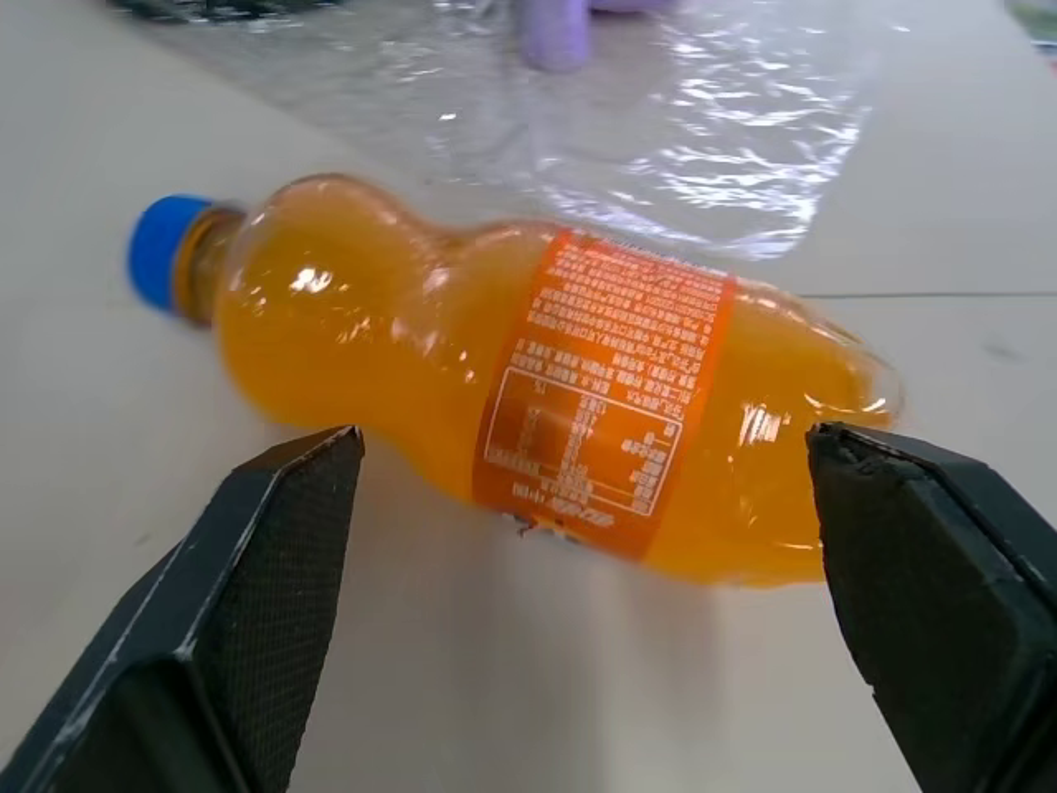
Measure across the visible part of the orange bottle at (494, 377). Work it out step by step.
Physical span: about 5.6 cm
Opposite edges: (453, 494), (550, 224)
Span in the image = sqrt((550 - 453)^2 + (494 - 224)^2) = 287 px
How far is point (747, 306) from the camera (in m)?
0.120
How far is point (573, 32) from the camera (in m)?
0.216
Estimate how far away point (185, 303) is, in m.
0.149
